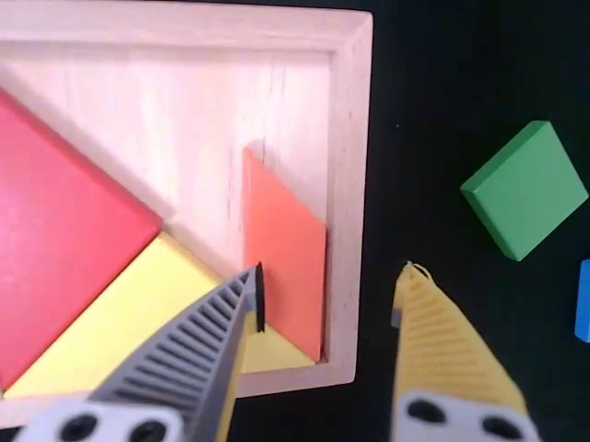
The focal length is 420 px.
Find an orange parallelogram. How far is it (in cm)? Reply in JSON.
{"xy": [286, 267], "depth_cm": 13.9}
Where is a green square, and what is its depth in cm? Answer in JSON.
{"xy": [525, 189], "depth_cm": 14.3}
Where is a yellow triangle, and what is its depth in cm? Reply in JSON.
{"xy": [138, 323], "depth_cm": 13.2}
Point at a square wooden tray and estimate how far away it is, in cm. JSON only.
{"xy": [349, 183], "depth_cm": 13.5}
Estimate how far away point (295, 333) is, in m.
0.147
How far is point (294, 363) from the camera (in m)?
0.150
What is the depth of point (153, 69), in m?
0.119
